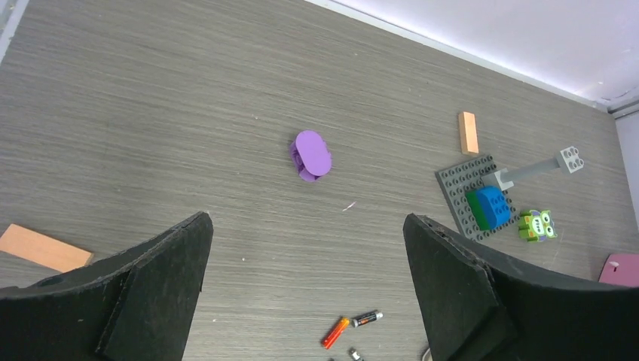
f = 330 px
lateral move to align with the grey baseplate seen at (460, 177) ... 23.4 cm right
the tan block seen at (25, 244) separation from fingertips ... 32.6 cm
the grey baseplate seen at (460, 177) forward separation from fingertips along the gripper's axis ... 26.5 cm
